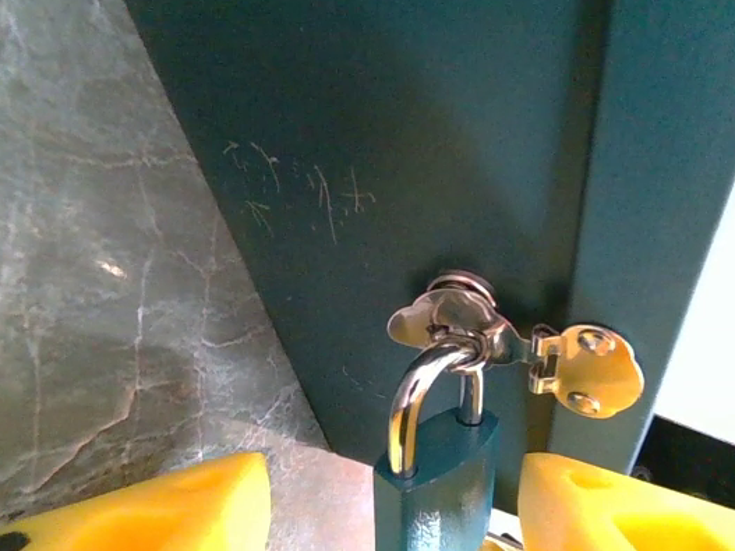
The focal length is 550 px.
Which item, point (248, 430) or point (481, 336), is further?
point (248, 430)

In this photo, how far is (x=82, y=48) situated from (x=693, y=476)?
0.186m

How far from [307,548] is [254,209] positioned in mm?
111

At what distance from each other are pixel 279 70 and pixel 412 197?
0.077ft

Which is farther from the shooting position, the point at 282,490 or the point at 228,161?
the point at 282,490

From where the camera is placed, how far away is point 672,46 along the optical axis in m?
0.047

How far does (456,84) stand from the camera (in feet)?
0.199

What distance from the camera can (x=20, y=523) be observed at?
0.227 ft

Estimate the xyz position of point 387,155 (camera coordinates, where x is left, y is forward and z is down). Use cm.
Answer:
(-0.3, 7.2, -1.6)

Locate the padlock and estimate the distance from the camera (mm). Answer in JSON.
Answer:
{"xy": [435, 511], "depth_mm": 89}

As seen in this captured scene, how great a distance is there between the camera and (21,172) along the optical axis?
0.211 ft

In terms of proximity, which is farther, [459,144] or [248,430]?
[248,430]

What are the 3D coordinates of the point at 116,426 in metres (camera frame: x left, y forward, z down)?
(0.038, 0.084, 0.023)

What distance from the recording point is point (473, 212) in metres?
0.072

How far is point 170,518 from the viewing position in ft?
0.235

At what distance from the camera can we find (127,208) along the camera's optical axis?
7.9 cm

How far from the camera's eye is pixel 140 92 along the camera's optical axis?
0.077m
